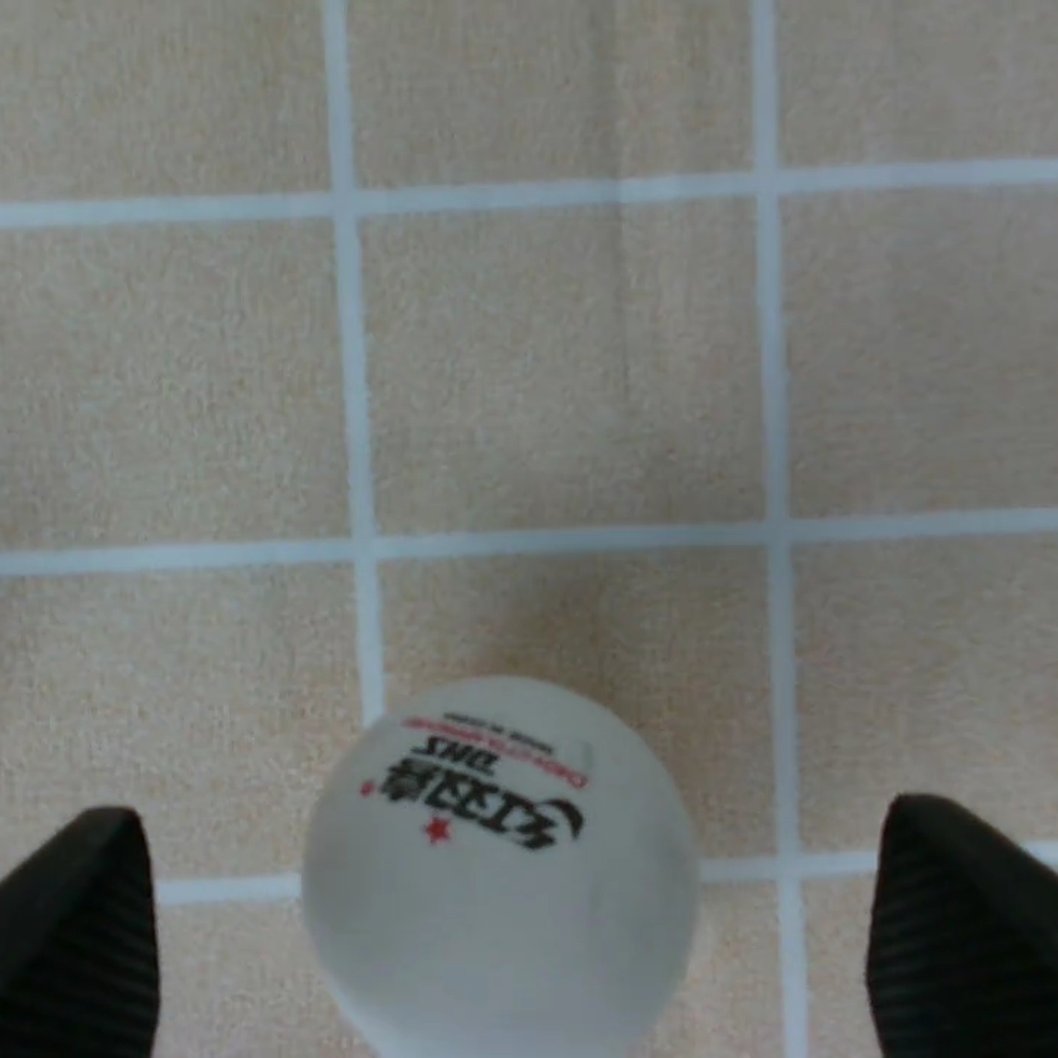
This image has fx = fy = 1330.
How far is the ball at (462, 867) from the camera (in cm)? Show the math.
Actual span ≈ 3.7 cm
Opposite edges: (303, 867), (698, 867)
Span in the image = 698 - 303 = 395 px
Distance = focal length × actual span / span in the image = 1330 × 3.7 / 395 = 12.5 cm
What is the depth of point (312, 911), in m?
0.125
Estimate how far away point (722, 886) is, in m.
0.156
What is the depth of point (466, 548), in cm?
15.3
